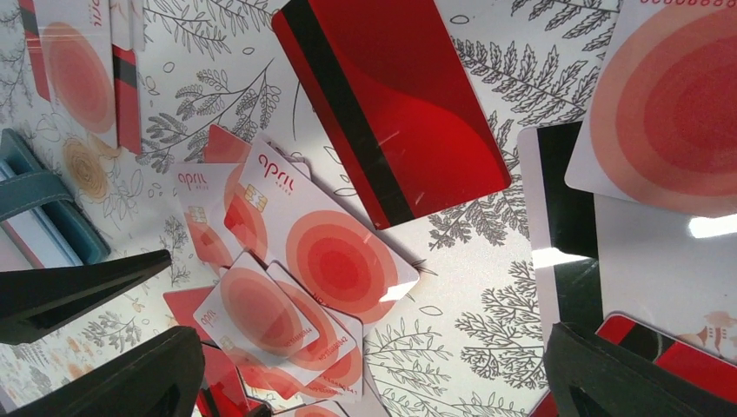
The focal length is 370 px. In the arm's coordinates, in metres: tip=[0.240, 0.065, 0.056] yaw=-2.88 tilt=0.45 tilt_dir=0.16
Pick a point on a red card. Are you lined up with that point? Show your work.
Red card: pixel (382, 76)
Spot straight below the gripper: (438, 255)
Gap right in the image ≈ -0.021 m
Gap up in the image ≈ 0.062 m
Image right, in the arm's axes = (cos(yaw), sin(yaw)) = (cos(-2.88), sin(-2.88)) = (-0.966, -0.259)
Image up, in the arm's axes = (-sin(yaw), cos(yaw)) = (0.259, -0.966)
Move = gap right × image right + gap up × image up = -0.021 × (-0.966, -0.259) + 0.062 × (0.259, -0.966) = (0.036, -0.054) m
Target = tip + move = (0.240, 0.065) + (0.036, -0.054) = (0.276, 0.011) m
Distance to move = √(0.036² + (-0.054)²) = 0.065 m
Lined up (within 0.02 m)? 0.065 ≥ 0.02, so no
